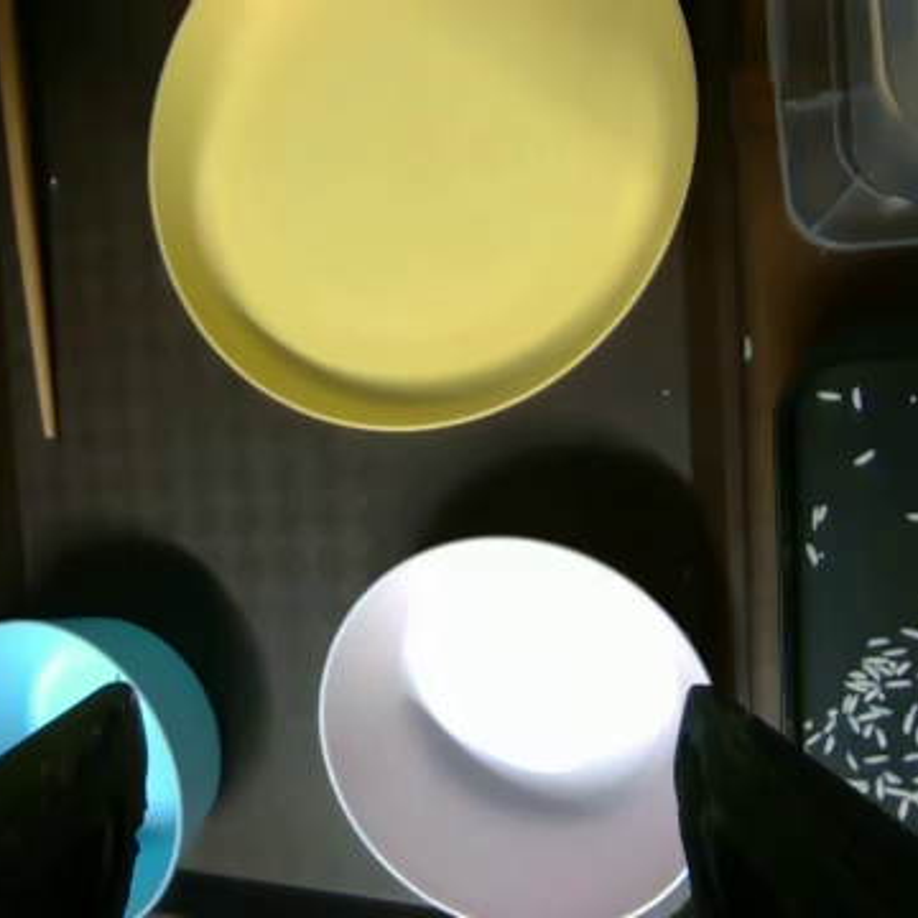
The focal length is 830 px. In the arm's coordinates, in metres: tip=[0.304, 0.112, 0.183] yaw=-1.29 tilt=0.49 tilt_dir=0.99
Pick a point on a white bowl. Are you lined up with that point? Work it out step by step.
White bowl: at (513, 671)
Spot straight below the gripper: (575, 550)
Gap right in the image ≈ -0.025 m
Gap up in the image ≈ -0.050 m
Image right, in the arm's axes = (cos(yaw), sin(yaw)) = (cos(-1.29), sin(-1.29)) = (0.277, -0.961)
Image up, in the arm's axes = (-sin(yaw), cos(yaw)) = (0.961, 0.277)
Move = gap right × image right + gap up × image up = -0.025 × (0.277, -0.961) + (-0.050) × (0.961, 0.277) = (-0.055, 0.010) m
Target = tip + move = (0.304, 0.112) + (-0.055, 0.010) = (0.249, 0.122) m
Length of the move = √((-0.055)² + 0.010²) = 0.056 m
Lined up (within 0.02 m)? 0.056 ≥ 0.02, so no
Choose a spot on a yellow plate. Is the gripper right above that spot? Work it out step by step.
Yellow plate: at (422, 164)
Spot straight below the gripper: (575, 550)
Gap right in the image ≈ -0.058 m
Gap up in the image ≈ 0.122 m
Image right, in the arm's axes = (cos(yaw), sin(yaw)) = (cos(-1.29), sin(-1.29)) = (0.277, -0.961)
Image up, in the arm's axes = (-sin(yaw), cos(yaw)) = (0.961, 0.277)
Move = gap right × image right + gap up × image up = -0.058 × (0.277, -0.961) + 0.122 × (0.961, 0.277) = (0.101, 0.090) m
Target = tip + move = (0.304, 0.112) + (0.101, 0.090) = (0.405, 0.202) m
Length of the move = √(0.101² + 0.090²) = 0.135 m
Lined up (within 0.02 m)? 0.135 ≥ 0.02, so no
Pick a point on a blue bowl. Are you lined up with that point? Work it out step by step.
Blue bowl: at (26, 666)
Spot straight below the gripper: (575, 550)
Gap right in the image ≈ -0.221 m
Gap up in the image ≈ -0.066 m
Image right, in the arm's axes = (cos(yaw), sin(yaw)) = (cos(-1.29), sin(-1.29)) = (0.277, -0.961)
Image up, in the arm's axes = (-sin(yaw), cos(yaw)) = (0.961, 0.277)
Move = gap right × image right + gap up × image up = -0.221 × (0.277, -0.961) + (-0.066) × (0.961, 0.277) = (-0.125, 0.194) m
Target = tip + move = (0.304, 0.112) + (-0.125, 0.194) = (0.179, 0.306) m
Length of the move = √((-0.125)² + 0.194²) = 0.231 m
Lined up (within 0.02 m)? 0.231 ≥ 0.02, so no
